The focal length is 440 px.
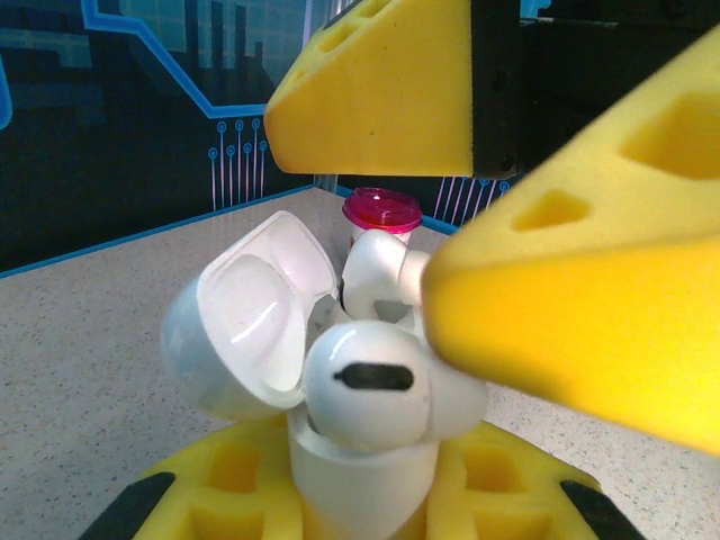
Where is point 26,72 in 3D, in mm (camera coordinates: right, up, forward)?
(-348, 205, 452)

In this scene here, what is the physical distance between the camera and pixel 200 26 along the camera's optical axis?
595 millimetres

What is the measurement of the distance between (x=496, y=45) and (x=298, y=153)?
5.9 centimetres

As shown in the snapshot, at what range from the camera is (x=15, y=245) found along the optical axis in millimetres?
503

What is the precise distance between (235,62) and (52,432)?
1.828 feet

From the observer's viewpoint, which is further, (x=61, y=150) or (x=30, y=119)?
(x=61, y=150)

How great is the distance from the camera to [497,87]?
11.9 cm

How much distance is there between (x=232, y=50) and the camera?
0.650 meters

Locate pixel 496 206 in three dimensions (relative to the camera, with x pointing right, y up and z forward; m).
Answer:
(0.014, 0.006, 0.045)

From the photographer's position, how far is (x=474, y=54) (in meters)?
0.110

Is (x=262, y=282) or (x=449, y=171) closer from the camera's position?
(x=262, y=282)

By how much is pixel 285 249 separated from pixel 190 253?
1.731 ft

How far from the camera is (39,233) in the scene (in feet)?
1.706

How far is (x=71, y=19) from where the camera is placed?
1.537 ft

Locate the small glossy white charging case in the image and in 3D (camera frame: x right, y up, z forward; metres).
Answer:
[358,473], at (0.000, -0.025, 0.054)

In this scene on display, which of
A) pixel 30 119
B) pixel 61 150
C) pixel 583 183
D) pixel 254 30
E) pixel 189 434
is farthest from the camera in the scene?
pixel 254 30

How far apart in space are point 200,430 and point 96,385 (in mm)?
101

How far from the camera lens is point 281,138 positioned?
99 mm
